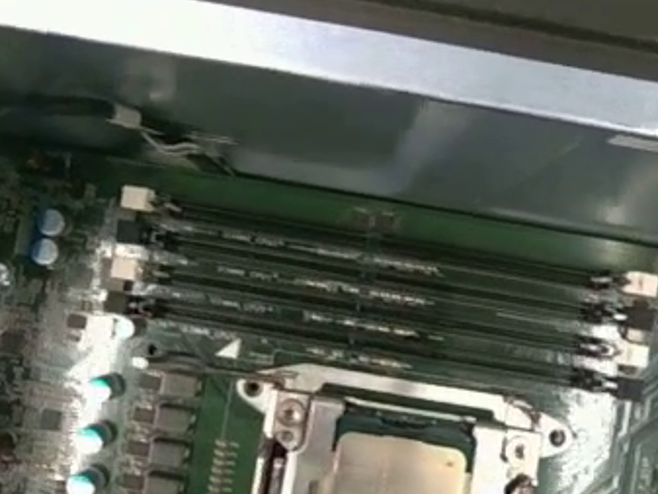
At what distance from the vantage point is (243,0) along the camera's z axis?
9.0 centimetres

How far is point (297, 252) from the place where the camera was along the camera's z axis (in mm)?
236

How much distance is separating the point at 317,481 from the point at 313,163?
9.3cm

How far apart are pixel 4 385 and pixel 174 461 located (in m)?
0.057

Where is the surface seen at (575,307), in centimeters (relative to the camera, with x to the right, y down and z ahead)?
(7.5, 1.8, 23.5)

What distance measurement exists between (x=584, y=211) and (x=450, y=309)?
0.167 feet

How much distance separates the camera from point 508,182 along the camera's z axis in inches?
7.34

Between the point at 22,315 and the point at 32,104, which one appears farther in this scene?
the point at 22,315

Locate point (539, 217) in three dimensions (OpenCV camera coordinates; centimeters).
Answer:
(6.1, -0.8, 22.6)

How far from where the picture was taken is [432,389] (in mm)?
235

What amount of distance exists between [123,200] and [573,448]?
153 mm

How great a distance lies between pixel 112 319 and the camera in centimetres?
23.2

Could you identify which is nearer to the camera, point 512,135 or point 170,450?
point 512,135

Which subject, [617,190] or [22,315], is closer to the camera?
[617,190]

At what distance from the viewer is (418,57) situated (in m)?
0.090

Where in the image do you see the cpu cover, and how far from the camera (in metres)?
[289,467], 0.227 metres

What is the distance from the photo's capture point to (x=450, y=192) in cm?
21.0

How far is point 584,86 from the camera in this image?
9.1 centimetres
